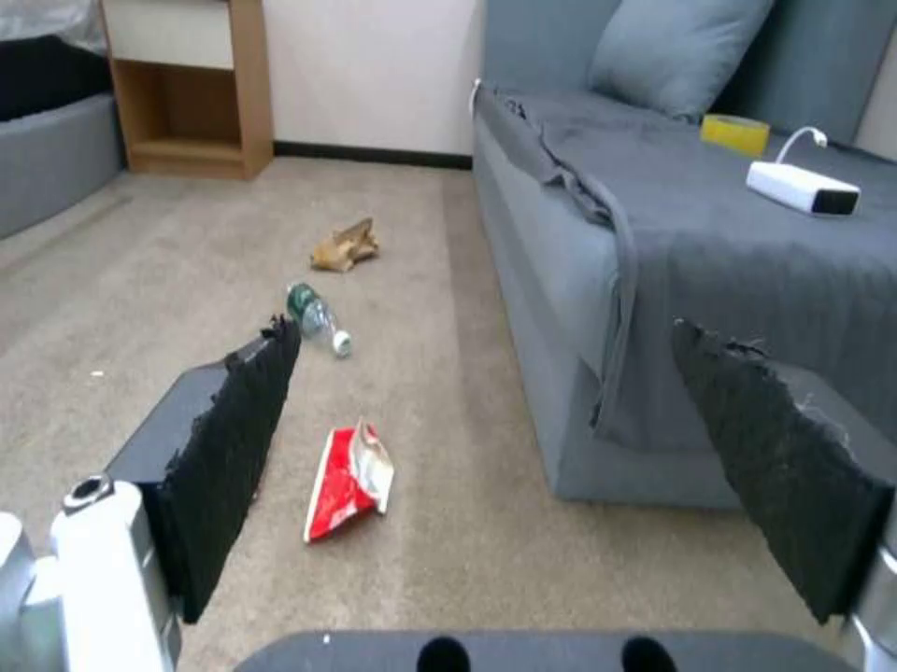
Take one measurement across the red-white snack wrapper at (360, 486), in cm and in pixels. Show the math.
Physical size ≈ 9.8 cm
Edges: (316, 476), (389, 493)
Size in pixels = √((389 − 316)² + (493 − 476)²) = 75 px
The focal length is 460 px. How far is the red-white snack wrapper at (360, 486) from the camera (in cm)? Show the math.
Depth = focal length × physical size / size in pixels = 460 × 9.8 / 75 = 60.1 cm
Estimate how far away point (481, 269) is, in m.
1.206
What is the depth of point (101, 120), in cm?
142.4
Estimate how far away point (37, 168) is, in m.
1.172
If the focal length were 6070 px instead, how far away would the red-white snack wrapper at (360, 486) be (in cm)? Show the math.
Depth = focal length × physical size / size in pixels = 6070 × 9.8 / 75 = 793.1 cm
